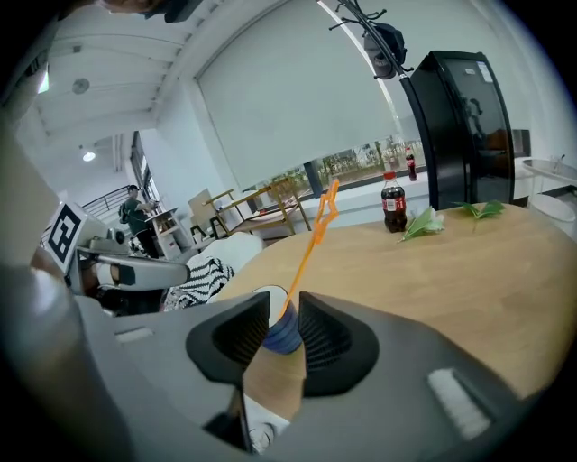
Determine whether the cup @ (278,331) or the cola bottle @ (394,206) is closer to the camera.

the cup

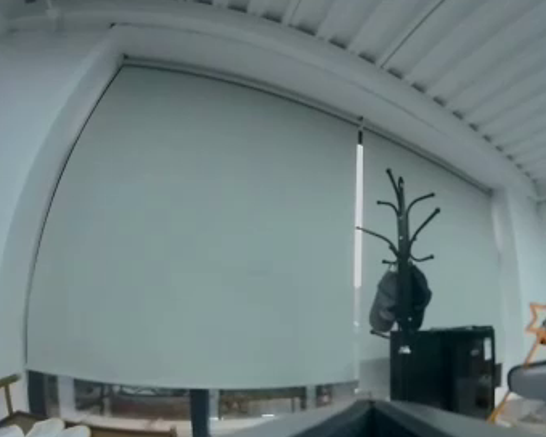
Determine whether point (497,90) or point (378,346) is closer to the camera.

point (378,346)

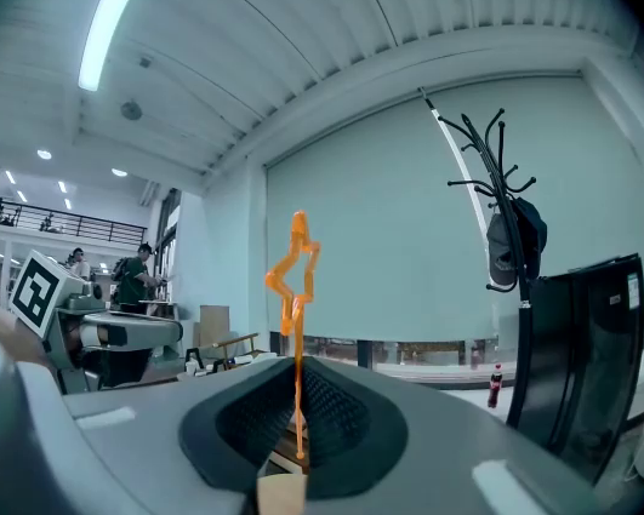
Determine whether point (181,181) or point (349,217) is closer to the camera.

point (349,217)

